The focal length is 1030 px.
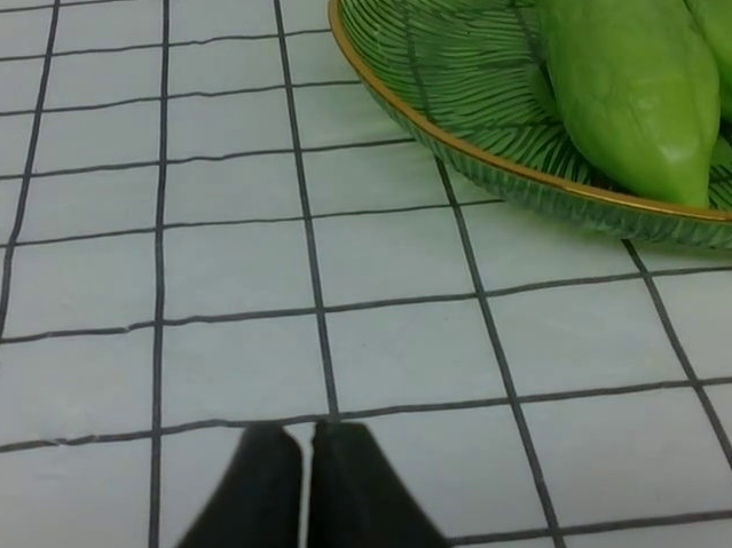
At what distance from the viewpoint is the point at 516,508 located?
0.836 ft

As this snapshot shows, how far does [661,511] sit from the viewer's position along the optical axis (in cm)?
25.5

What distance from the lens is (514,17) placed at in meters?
0.413

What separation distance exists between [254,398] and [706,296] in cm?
13.3

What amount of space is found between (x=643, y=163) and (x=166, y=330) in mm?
146

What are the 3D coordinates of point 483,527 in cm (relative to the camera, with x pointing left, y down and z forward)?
(-2.8, 6.0, 25.1)

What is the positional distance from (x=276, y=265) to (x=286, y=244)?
1.0 cm

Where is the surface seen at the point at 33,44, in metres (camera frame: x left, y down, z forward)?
(0.136, -0.094, 0.412)

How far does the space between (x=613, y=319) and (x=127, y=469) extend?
14.1cm

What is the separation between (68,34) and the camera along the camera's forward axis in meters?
0.418

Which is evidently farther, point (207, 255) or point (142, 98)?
point (142, 98)

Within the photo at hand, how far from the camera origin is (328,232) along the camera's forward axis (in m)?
0.327

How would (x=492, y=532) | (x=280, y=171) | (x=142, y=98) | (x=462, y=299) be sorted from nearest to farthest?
(x=492, y=532), (x=462, y=299), (x=280, y=171), (x=142, y=98)

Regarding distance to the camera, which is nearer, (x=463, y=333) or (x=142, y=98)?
(x=463, y=333)

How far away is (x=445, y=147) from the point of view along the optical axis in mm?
304

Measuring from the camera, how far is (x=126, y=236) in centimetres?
32.7

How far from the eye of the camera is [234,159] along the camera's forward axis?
1.165 ft

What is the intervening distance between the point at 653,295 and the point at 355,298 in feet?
0.280

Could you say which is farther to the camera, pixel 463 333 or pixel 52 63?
pixel 52 63

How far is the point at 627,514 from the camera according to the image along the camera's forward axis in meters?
0.254

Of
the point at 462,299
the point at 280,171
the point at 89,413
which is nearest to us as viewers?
the point at 89,413

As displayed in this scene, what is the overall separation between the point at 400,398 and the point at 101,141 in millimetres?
157

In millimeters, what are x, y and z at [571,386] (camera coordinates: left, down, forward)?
(-54, 30, 282)
